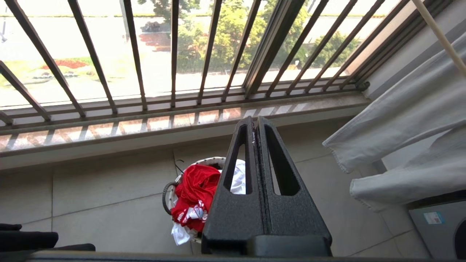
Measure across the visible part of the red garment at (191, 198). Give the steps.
Actual size ≈ 26.4 cm
Opposite edges: (183, 225), (203, 165)
Apparent size = √((203 − 183)² + (225 − 165)²) = 63 px
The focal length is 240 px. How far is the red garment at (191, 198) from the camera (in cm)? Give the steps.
Depth = focal length × actual size / apparent size = 240 × 26.4 / 63 = 100.6 cm
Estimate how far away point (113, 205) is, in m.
1.249
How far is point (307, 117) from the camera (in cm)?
156.6
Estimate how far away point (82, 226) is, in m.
1.182
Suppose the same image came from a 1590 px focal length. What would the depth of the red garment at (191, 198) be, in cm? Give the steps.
Depth = focal length × actual size / apparent size = 1590 × 26.4 / 63 = 666.3 cm
